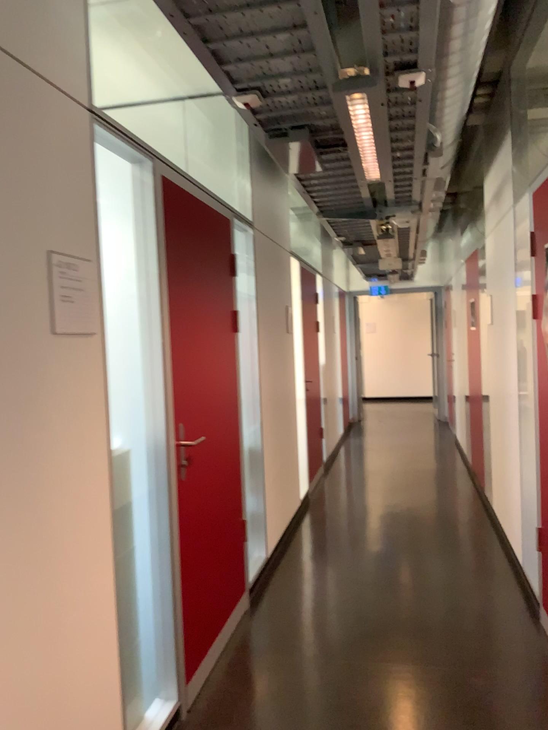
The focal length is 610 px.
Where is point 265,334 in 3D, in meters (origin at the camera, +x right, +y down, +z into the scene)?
(-0.07, -0.20, 4.13)

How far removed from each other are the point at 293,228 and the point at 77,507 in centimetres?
362

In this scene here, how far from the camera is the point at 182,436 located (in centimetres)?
252

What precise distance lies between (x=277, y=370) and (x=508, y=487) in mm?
1702

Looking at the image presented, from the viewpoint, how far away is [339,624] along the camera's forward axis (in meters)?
3.06

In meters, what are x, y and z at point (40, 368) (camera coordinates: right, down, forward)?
(-0.58, 0.01, 1.51)

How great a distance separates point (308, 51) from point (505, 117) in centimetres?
204

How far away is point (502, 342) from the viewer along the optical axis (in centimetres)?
392

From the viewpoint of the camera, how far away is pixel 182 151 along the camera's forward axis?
149 inches

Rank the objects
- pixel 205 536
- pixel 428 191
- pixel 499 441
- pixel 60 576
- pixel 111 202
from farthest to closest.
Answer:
pixel 499 441 > pixel 428 191 > pixel 205 536 > pixel 111 202 > pixel 60 576

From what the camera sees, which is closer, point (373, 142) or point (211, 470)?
point (373, 142)

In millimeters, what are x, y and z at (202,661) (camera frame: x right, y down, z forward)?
(-315, 1299, 2660)

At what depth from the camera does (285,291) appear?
4.64 m

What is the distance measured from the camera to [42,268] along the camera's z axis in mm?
1534

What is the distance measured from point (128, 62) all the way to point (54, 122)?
2.62 m

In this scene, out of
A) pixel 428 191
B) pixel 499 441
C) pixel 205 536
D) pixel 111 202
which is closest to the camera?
pixel 111 202

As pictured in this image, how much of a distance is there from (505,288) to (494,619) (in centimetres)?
191

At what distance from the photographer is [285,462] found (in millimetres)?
4473

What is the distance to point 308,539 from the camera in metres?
4.34

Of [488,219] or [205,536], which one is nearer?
[205,536]

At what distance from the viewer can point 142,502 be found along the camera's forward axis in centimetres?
230

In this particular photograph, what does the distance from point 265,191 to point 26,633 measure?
11.4ft

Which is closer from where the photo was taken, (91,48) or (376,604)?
(376,604)
